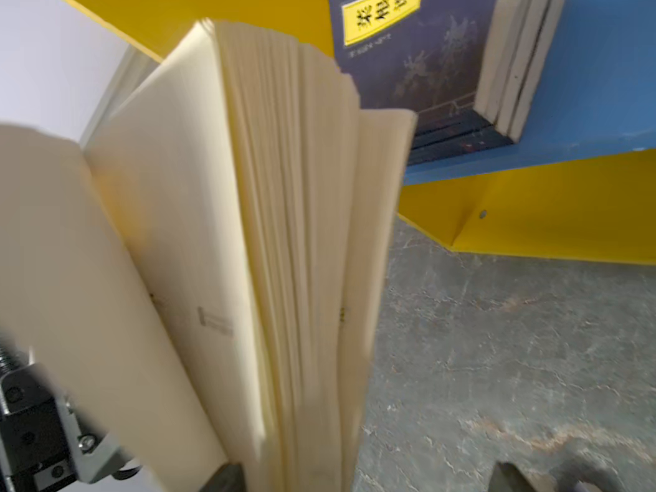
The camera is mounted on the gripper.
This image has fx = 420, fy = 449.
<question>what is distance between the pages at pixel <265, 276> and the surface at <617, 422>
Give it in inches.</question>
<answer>My estimate is 11 inches.</answer>
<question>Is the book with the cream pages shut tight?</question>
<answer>No, it is open with its pages fanned out.</answer>
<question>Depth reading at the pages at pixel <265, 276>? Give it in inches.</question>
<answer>It's 4 inches away.</answer>
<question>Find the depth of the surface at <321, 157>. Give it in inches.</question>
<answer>Maybe 4 inches.</answer>
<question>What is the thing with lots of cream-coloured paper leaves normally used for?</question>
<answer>It is a book, normally used for reading.</answer>
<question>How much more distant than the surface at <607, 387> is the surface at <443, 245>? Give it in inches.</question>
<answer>Something like 7 inches.</answer>
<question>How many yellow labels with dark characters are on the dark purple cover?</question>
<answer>Just one.</answer>
